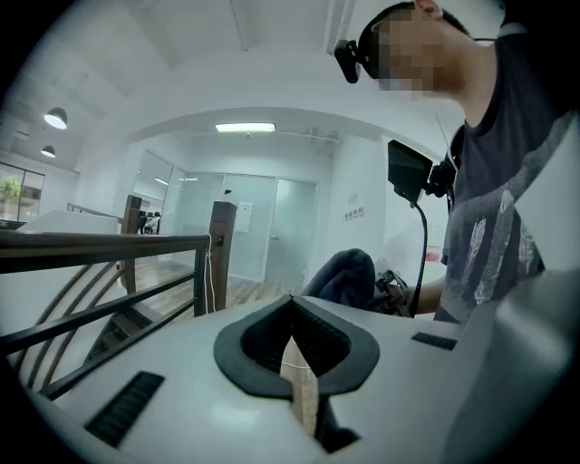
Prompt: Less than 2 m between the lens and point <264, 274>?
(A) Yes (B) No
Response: B

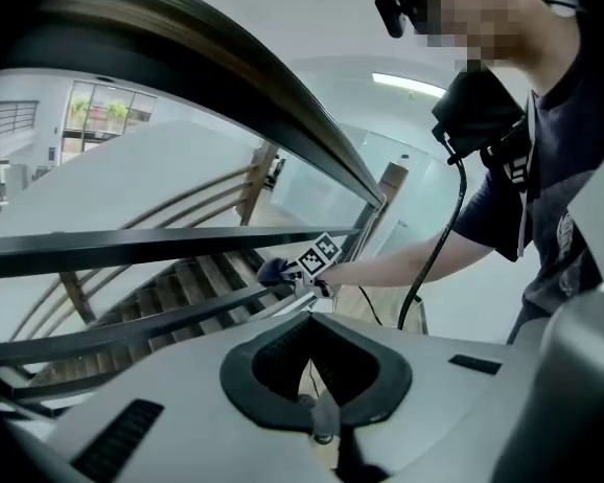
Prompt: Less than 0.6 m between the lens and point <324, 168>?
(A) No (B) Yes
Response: B

